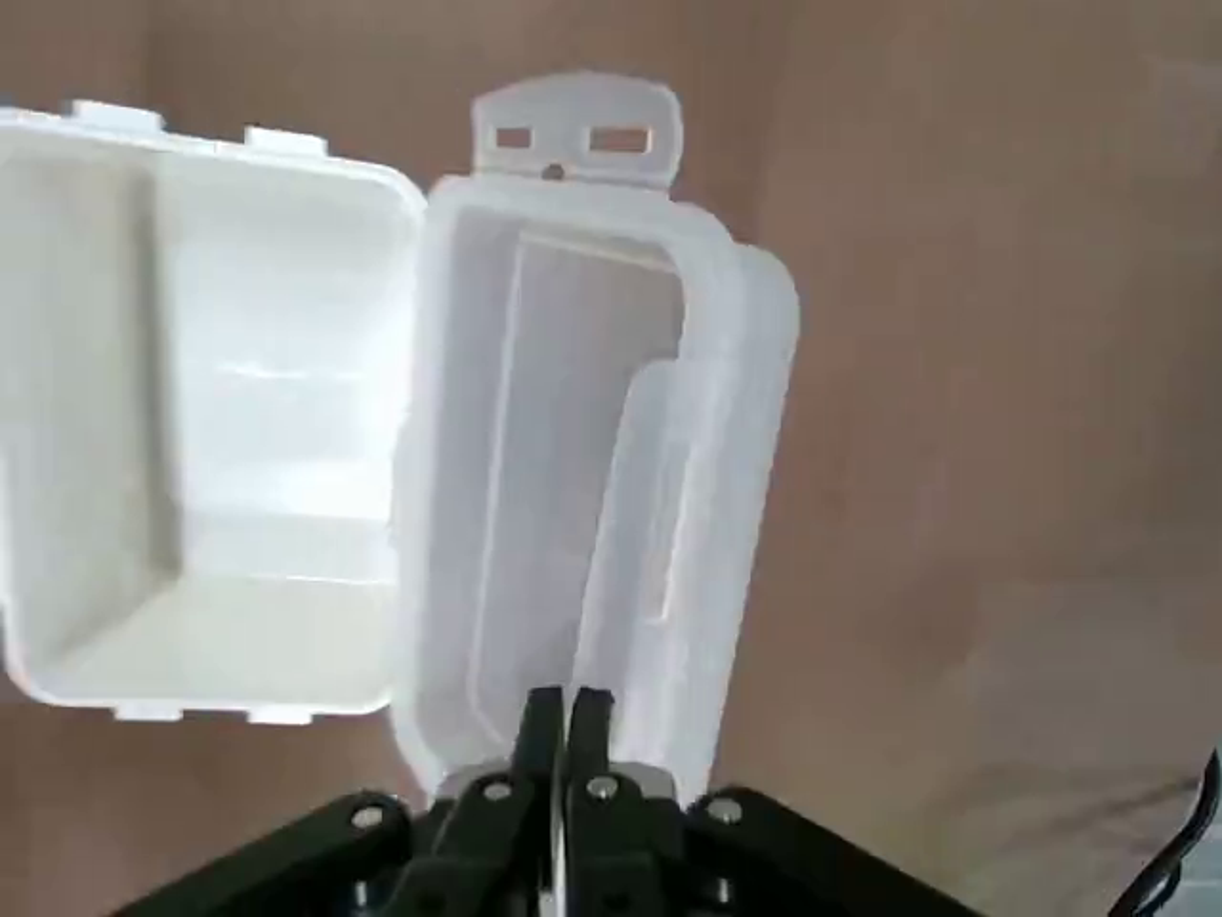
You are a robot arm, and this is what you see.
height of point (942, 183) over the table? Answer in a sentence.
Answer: Relative to the table, the height of point (942, 183) is 0.0 cm.
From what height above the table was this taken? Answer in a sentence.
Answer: The lens's height over the table is 37.7 cm.
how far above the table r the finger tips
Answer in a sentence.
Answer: The tool tip's height over the table is 24.6 cm.
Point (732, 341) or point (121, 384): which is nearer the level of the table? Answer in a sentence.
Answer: The one that's lower is point (121, 384).
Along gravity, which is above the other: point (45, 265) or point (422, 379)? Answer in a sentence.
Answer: Of point (45, 265) and point (422, 379), point (422, 379) is higher.
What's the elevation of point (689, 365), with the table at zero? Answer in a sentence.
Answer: Relative to the table, the height of point (689, 365) is 22.6 cm.
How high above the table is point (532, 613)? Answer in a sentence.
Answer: Measured up from the table, point (532, 613) is at 17.7 cm.
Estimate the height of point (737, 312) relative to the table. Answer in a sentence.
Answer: Relative to the table, the height of point (737, 312) is 23.2 cm.
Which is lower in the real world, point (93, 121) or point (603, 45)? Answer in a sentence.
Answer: The one that's lower is point (603, 45).
